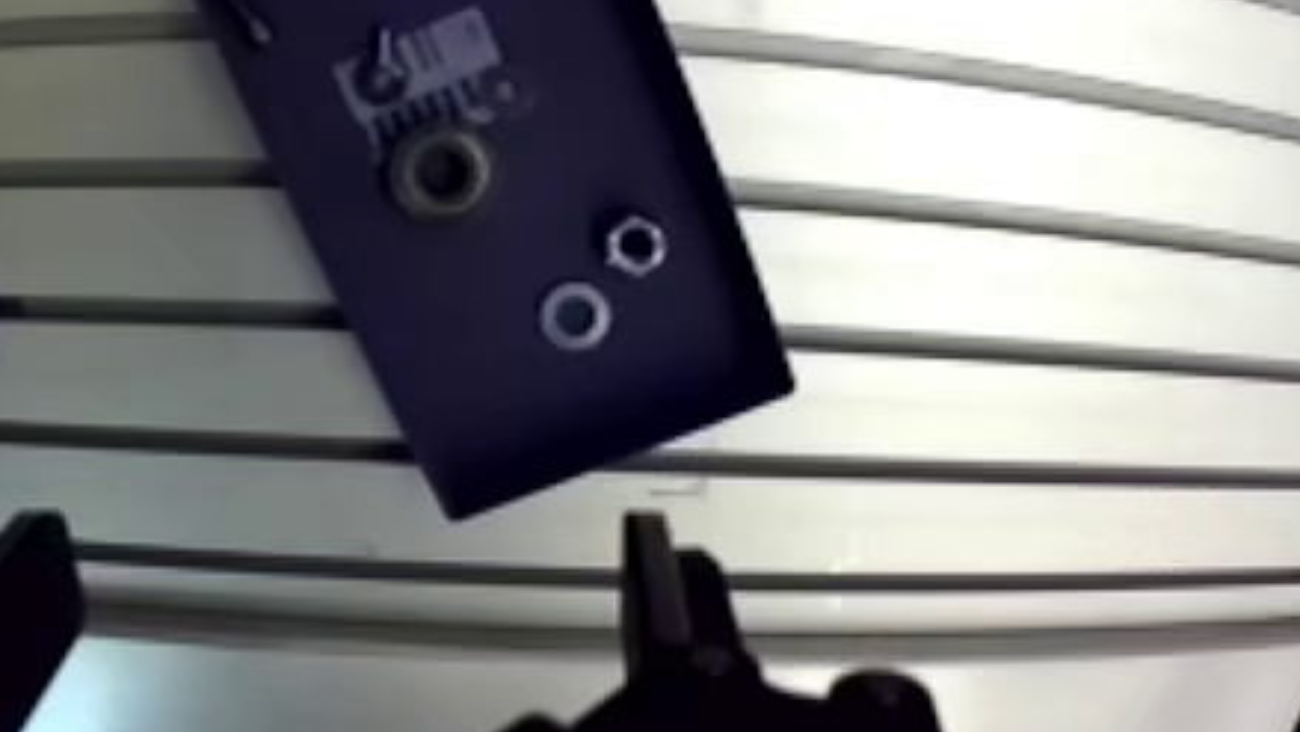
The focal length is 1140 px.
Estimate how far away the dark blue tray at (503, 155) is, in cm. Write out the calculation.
Actual size ≈ 12.9 cm
Edge pixels: (313, 242), (680, 75)
Apparent size = √((680 − 313)² + (242 − 75)²) = 403 px
Distance from the camera = focal length × actual size ÷ apparent size = 1140 × 12.9 ÷ 403 = 36.5 cm
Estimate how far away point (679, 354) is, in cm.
38.6
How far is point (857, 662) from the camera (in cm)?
43.9
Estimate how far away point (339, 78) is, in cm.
34.7
